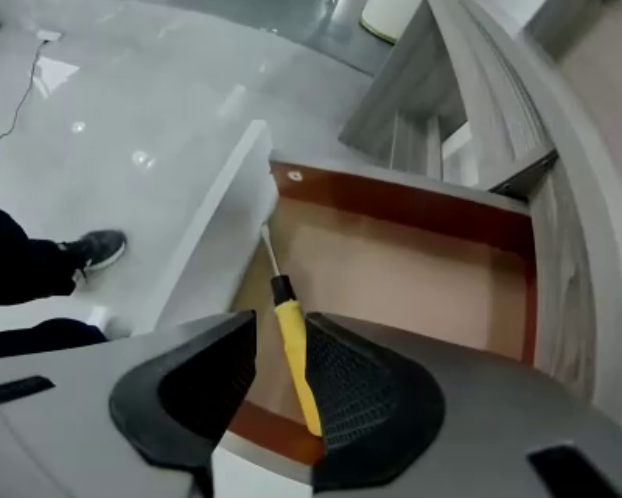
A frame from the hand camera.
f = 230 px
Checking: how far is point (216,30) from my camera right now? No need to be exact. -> 24 in
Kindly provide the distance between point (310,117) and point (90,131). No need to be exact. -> 36 in
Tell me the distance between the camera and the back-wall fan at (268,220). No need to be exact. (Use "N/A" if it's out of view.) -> N/A
